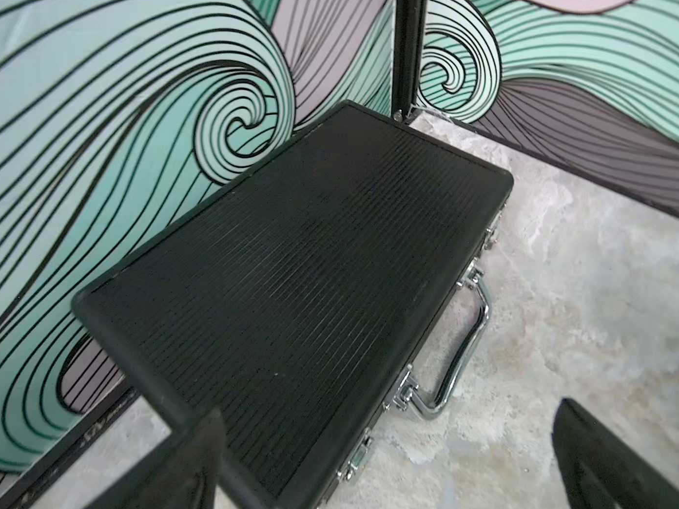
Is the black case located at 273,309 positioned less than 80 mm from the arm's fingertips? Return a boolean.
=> false
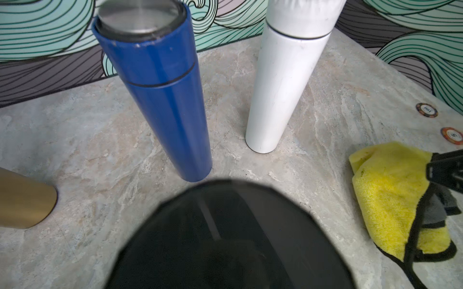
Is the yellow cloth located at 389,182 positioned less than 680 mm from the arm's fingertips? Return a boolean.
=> true
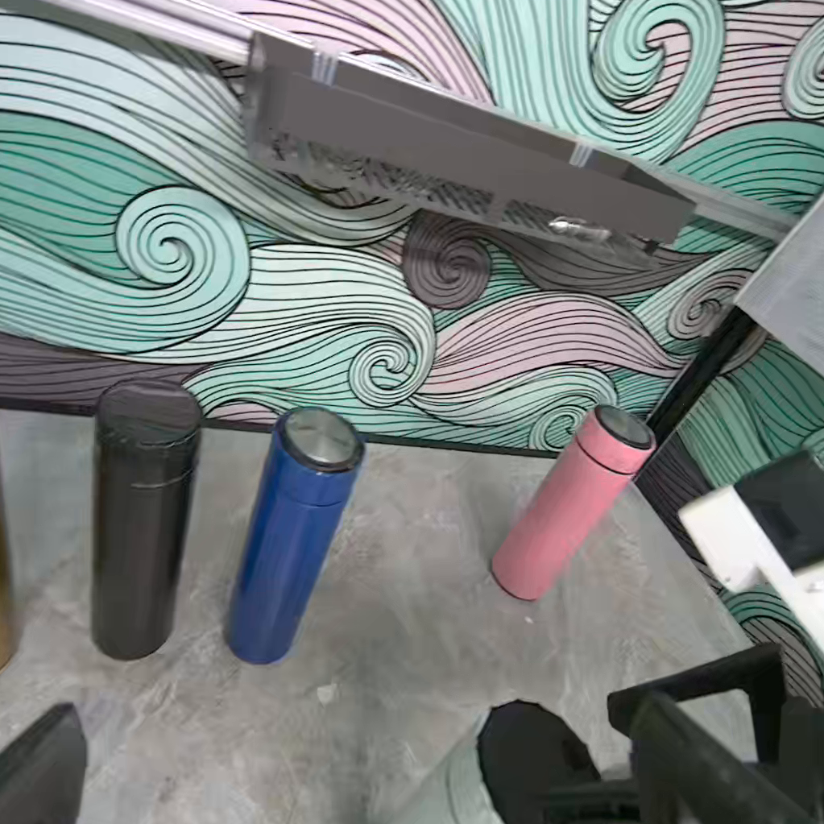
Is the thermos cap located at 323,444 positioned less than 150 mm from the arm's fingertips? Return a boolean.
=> false
